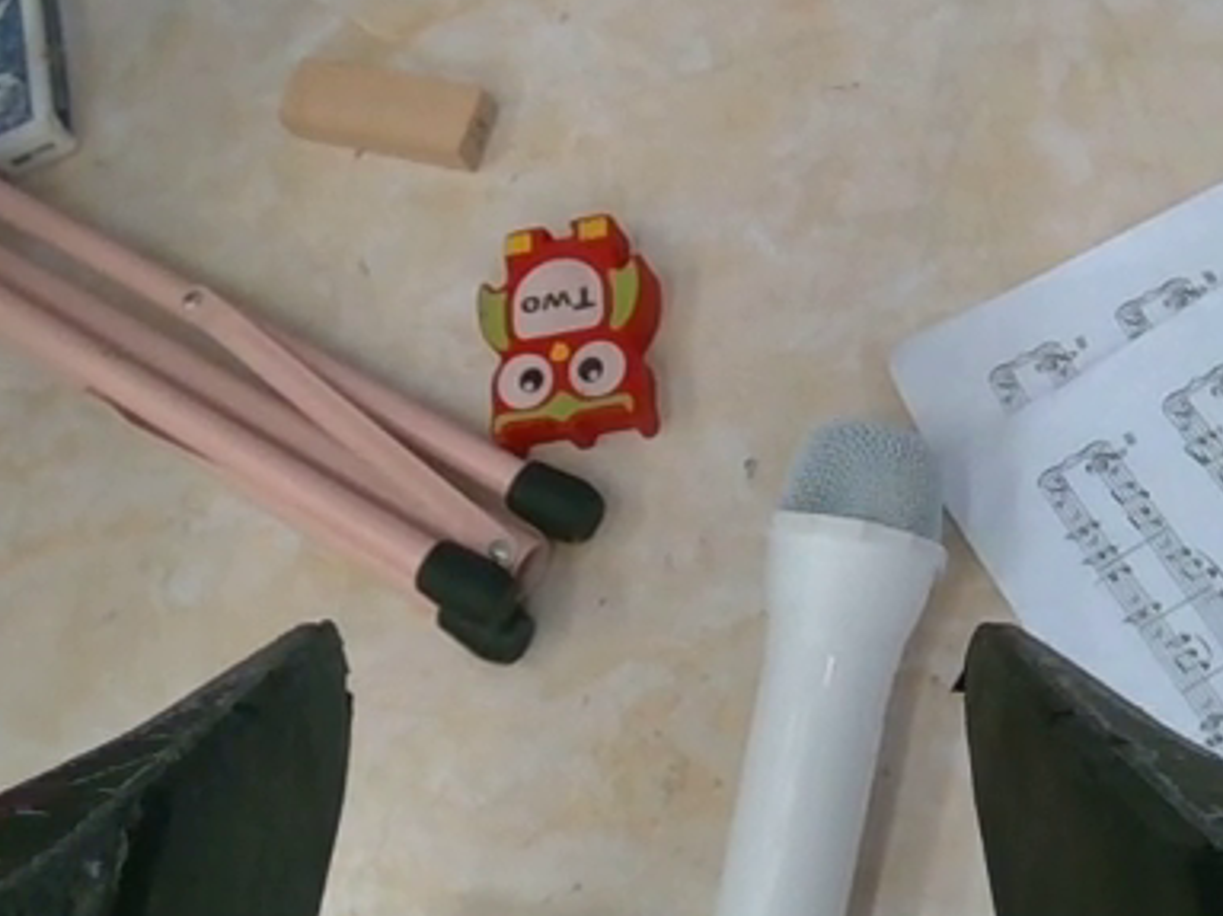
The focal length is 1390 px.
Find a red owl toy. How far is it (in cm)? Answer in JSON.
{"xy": [576, 311], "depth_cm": 42.2}
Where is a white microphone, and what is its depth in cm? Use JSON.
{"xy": [857, 556], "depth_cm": 35.0}
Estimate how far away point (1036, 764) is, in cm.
12.0
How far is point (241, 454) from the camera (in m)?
0.436
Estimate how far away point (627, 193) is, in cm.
45.2
